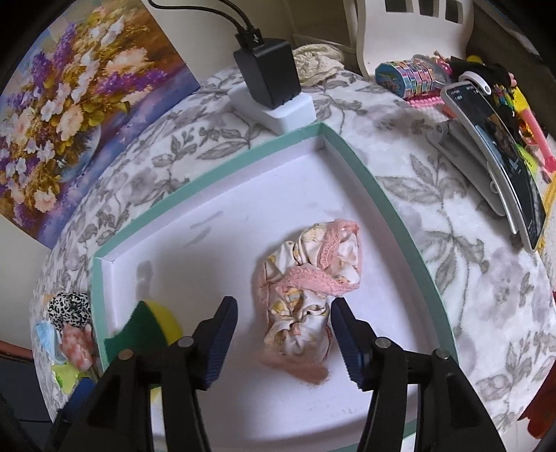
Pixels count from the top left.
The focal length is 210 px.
Figure out whether point (x=172, y=279) or point (x=173, y=350) is nearer the camera.
(A) point (x=173, y=350) (B) point (x=172, y=279)
(A) point (x=173, y=350)

Which one is farther, camera-wise: point (x=275, y=417) or point (x=157, y=107)?
(A) point (x=157, y=107) (B) point (x=275, y=417)
(A) point (x=157, y=107)

Who is nearer to the camera, point (x=336, y=201) or point (x=383, y=287)?
(A) point (x=336, y=201) (B) point (x=383, y=287)
(B) point (x=383, y=287)

